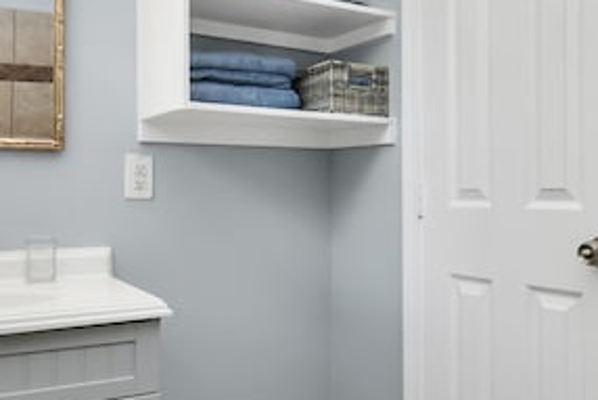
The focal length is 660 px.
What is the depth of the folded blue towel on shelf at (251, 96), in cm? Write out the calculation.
Endpoints: (190, 90), (300, 100)
Physical size ≈ 30.3 cm
Size in pixels = √((300 − 190)² + (100 − 90)²) = 110 px
Depth = focal length × physical size / size in pixels = 660 × 30.3 / 110 = 181.8 cm
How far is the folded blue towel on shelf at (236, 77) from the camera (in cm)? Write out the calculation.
Endpoints: (190, 73), (293, 81)
Physical size ≈ 28.7 cm
Size in pixels = √((293 − 190)² + (81 − 73)²) = 103 px
Depth = focal length × physical size / size in pixels = 660 × 28.7 / 103 = 183.9 cm
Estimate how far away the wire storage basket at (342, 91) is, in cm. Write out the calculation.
Endpoints: (295, 83), (388, 90)
Physical size ≈ 27.2 cm
Size in pixels = √((388 − 295)² + (90 − 83)²) = 93 px
Depth = focal length × physical size / size in pixels = 660 × 27.2 / 93 = 193.0 cm
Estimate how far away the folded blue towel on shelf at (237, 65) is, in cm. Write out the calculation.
Endpoints: (190, 58), (298, 67)
Physical size ≈ 29.8 cm
Size in pixels = √((298 − 190)² + (67 − 58)²) = 108 px
Depth = focal length × physical size / size in pixels = 660 × 29.8 / 108 = 182.1 cm
